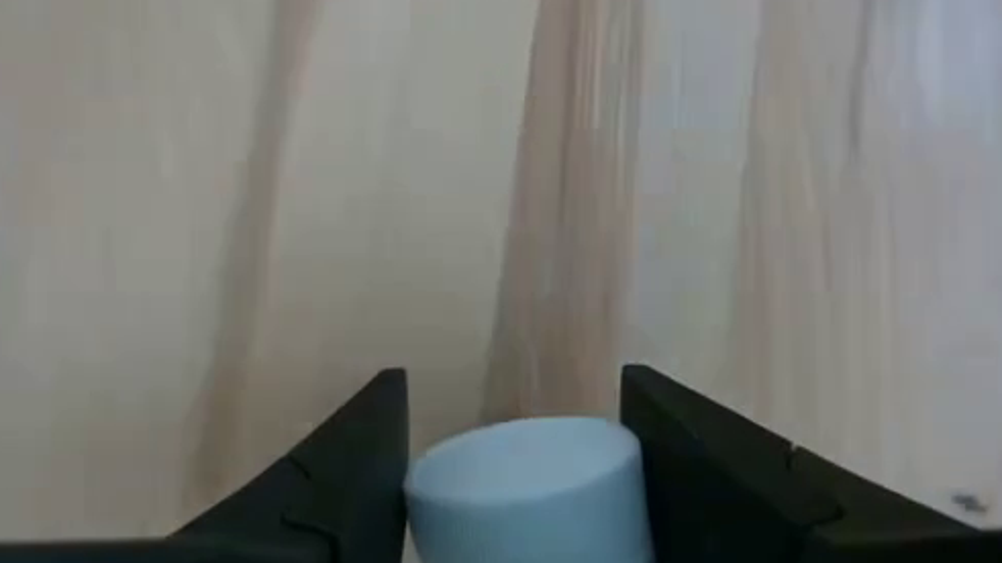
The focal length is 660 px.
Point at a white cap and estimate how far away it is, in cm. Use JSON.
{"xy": [527, 494], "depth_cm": 7.7}
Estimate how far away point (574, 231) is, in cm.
11.6
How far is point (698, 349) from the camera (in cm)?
12.1
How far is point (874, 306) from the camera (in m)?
0.130
